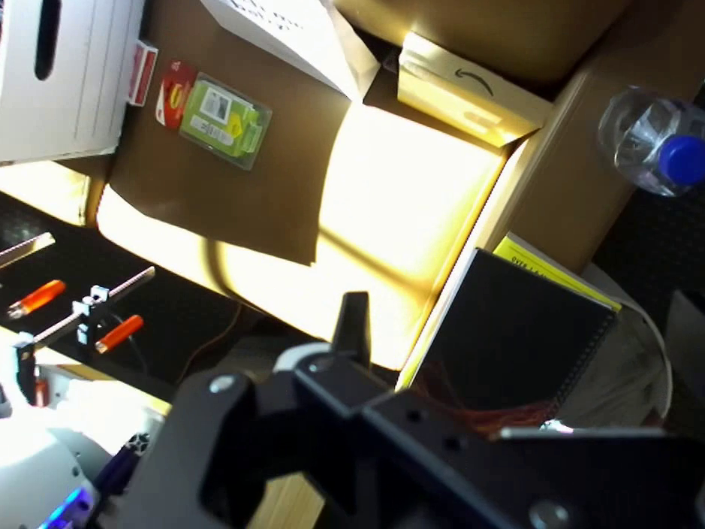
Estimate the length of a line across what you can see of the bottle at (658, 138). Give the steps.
Actual span ≈ 6.4 cm
Edges: (642, 189), (672, 99)
Span in the image = √((672 - 642)² + (189 - 99)²) = 95 px
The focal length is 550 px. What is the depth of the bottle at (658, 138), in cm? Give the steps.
Distance from the camera = focal length × actual span / span in the image = 550 × 6.4 / 95 = 37.1 cm
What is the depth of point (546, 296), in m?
0.540
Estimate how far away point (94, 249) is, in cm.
141.2
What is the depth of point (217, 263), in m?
0.893
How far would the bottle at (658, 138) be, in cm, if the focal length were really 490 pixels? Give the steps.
Distance from the camera = focal length × actual span / span in the image = 490 × 6.4 / 95 = 33.0 cm
